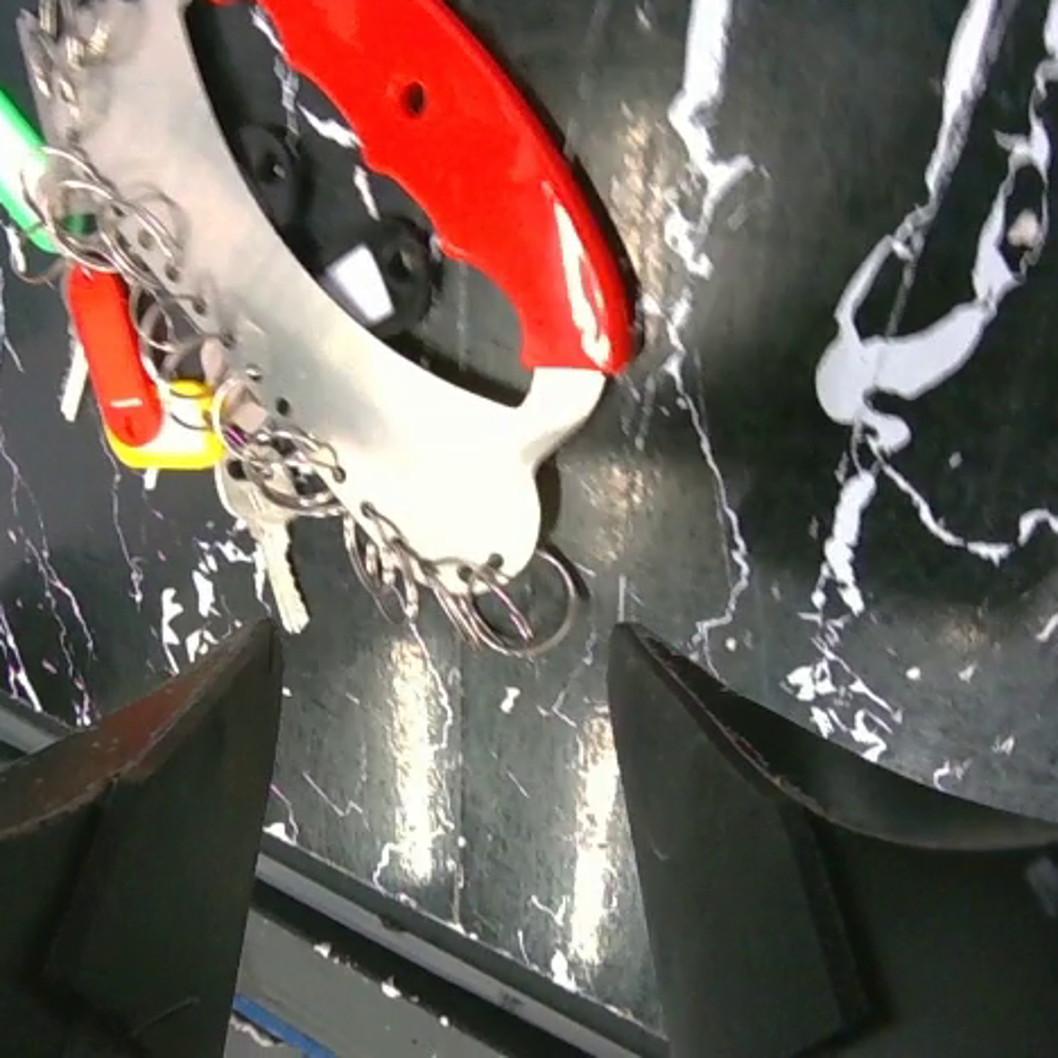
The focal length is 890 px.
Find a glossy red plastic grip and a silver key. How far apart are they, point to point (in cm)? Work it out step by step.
Glossy red plastic grip: pixel (437, 118), depth: about 15.3 cm
Silver key: pixel (267, 521), depth: about 22.8 cm
Gap across the image: about 8.3 cm
Depth gap = 22.8 - 15.3 = 7.5 cm
Total distance = sqrt(gap across the image^2 + depth gap^2) = sqrt(8.3^2 + 7.5^2) = 11.2 cm
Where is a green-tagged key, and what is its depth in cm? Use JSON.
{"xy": [1, 143], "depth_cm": 22.2}
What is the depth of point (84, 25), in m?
0.193
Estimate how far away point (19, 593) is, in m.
0.316
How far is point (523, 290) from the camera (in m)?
0.156
